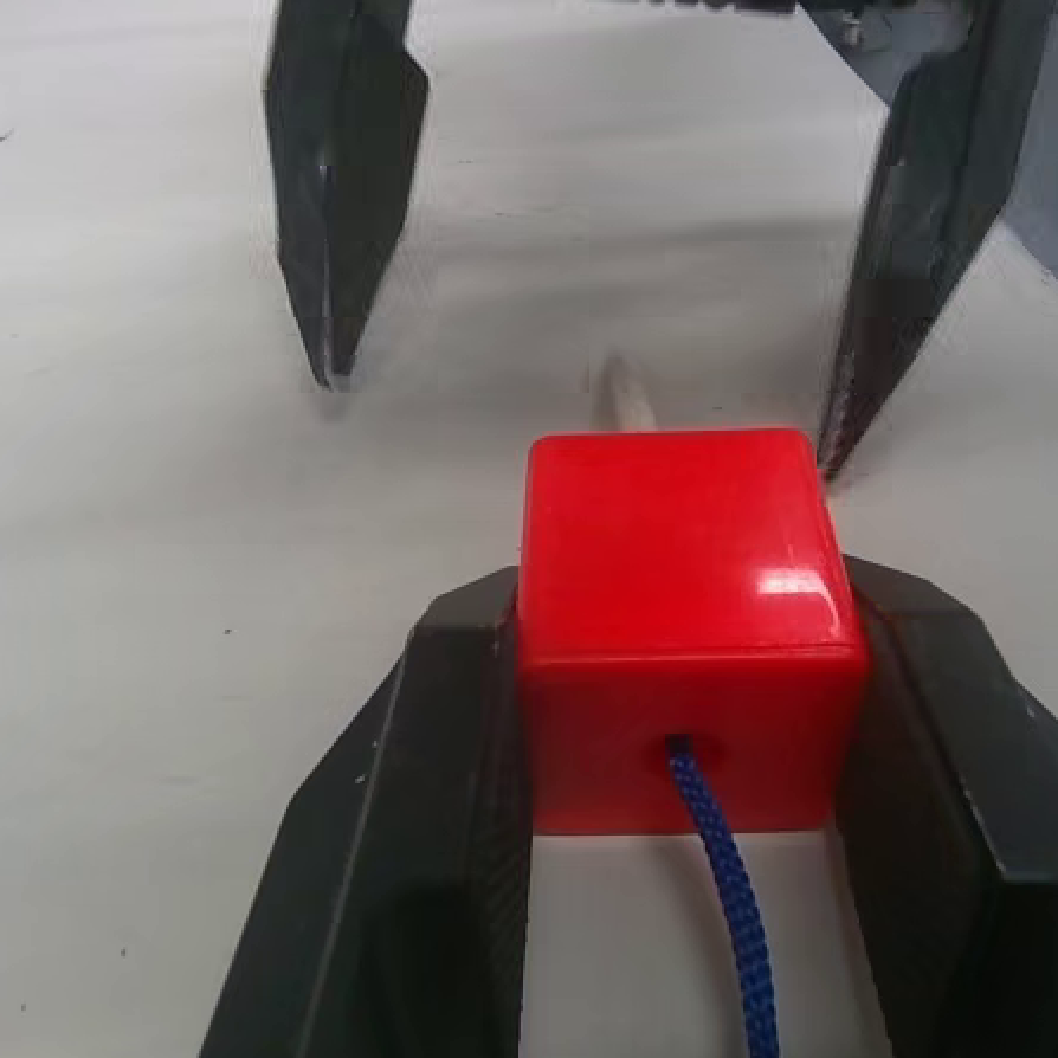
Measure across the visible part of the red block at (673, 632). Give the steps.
Physical size ≈ 2.9 cm
Edge pixels: (519, 635), (862, 629)
Size in the image = √((862 − 519)² + (635 − 629)²) = 343 px
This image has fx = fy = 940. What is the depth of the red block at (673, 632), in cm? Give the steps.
Distance from the camera = focal length × physical size / size in the image = 940 × 2.9 / 343 = 7.9 cm
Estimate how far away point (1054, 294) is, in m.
0.155
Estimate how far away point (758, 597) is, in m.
0.080
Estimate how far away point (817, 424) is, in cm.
13.3
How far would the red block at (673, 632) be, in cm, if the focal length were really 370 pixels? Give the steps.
Distance from the camera = focal length × physical size / size in the image = 370 × 2.9 / 343 = 3.1 cm
